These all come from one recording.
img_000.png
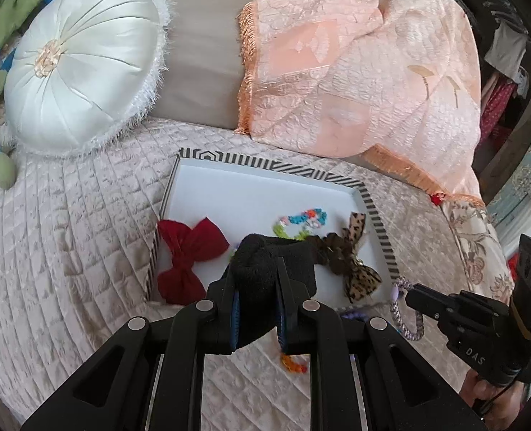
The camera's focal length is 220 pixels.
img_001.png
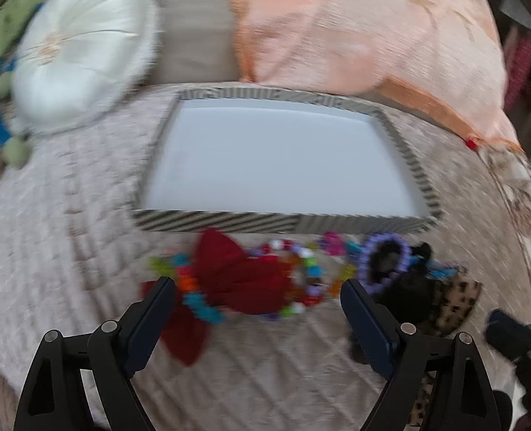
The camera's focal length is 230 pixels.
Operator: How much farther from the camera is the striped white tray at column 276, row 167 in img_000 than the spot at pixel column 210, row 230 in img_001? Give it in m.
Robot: 0.185m.
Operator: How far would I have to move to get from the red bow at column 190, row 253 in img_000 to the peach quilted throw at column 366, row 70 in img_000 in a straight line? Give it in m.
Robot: 0.462m.
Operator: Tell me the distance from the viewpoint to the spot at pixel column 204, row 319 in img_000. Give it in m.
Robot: 0.072m.
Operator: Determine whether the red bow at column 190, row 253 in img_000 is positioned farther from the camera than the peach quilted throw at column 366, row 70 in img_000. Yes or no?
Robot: No.
